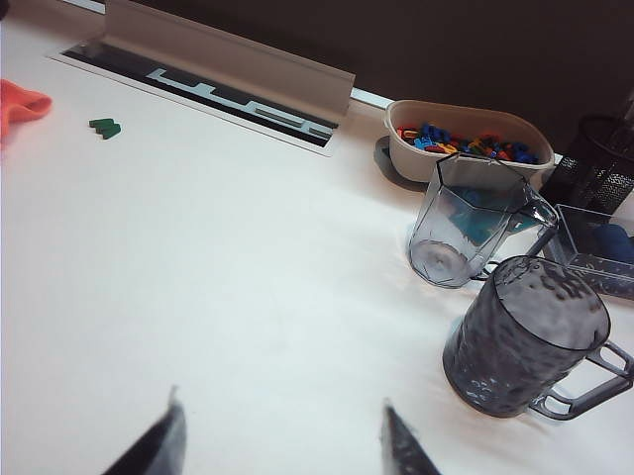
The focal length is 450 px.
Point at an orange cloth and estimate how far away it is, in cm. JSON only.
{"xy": [21, 104], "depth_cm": 47.6}
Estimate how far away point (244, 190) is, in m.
0.47
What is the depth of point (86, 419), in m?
0.28
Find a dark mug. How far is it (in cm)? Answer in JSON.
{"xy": [536, 319], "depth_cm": 34.5}
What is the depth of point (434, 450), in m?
0.31
